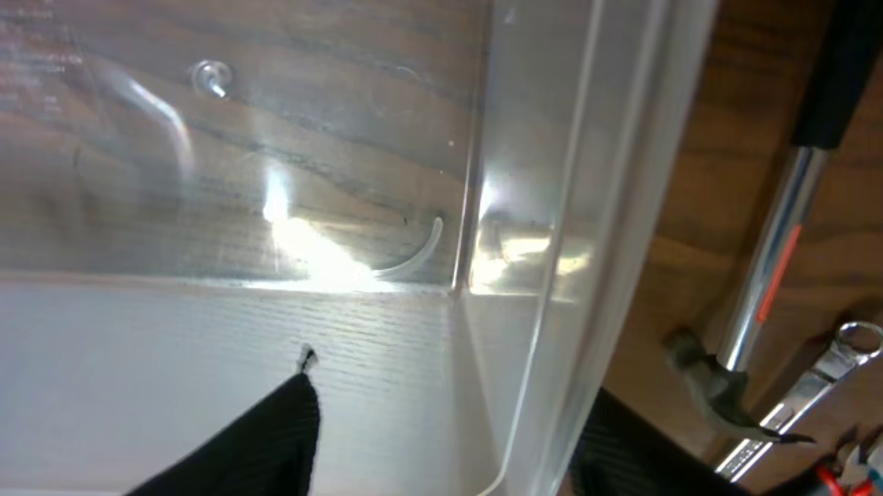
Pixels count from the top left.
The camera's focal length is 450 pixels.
(1) Need the left-right offset of the wrench @ (842, 358) wrt the fingertips.
Solution: right: 6.7 inches
(2) how far forward along the gripper's axis is the wrench @ (842, 358) relative to the finger tips
Solution: 3.1 inches
